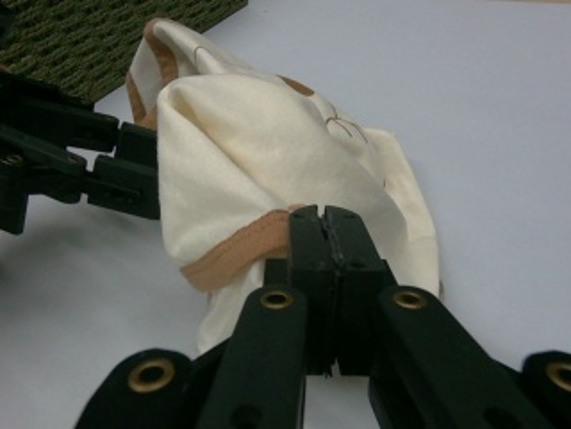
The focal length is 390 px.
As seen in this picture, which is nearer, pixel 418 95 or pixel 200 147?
pixel 200 147

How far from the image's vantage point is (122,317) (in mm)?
204

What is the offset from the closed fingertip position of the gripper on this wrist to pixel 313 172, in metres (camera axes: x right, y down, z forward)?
(0.000, -0.021, 0.025)

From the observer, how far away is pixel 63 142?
0.202 metres

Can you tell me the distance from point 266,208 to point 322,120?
6.0cm

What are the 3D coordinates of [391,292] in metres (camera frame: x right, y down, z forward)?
(0.020, 0.015, 0.074)

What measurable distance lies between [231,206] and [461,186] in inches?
6.09

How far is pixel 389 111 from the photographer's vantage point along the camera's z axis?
10.99 inches

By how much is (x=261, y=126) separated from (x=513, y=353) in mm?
137

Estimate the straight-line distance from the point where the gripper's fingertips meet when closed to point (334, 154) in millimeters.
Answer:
43

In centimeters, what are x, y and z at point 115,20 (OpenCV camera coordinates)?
(-15.6, -17.7, 35.4)

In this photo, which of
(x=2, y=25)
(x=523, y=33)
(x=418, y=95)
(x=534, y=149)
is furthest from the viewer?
(x=523, y=33)

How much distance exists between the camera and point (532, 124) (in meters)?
0.245

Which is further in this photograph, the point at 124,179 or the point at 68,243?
the point at 68,243

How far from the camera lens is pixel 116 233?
9.70 inches

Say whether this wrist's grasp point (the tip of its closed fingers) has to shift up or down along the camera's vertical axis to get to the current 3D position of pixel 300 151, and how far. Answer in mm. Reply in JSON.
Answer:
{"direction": "up", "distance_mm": 28}

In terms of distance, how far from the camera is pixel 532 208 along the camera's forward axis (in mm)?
204

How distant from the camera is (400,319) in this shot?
0.215ft

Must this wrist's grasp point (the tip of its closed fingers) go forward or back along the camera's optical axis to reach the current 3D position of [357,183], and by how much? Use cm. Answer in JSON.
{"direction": "forward", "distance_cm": 3.8}

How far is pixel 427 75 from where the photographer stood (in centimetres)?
30.0

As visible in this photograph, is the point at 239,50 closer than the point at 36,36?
No

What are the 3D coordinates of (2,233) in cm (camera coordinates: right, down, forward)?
(-19.4, 1.3, 26.6)

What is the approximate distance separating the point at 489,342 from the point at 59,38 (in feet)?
1.238

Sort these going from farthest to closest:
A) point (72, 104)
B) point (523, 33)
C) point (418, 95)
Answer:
1. point (523, 33)
2. point (418, 95)
3. point (72, 104)

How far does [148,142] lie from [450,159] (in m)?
0.177

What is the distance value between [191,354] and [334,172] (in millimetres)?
111

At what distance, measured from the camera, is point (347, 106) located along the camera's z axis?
29.2 cm
